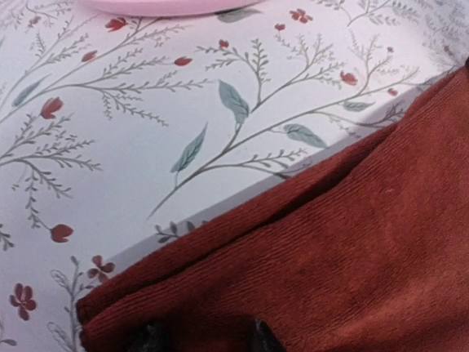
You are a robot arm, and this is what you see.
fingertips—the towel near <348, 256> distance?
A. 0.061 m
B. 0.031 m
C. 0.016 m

A

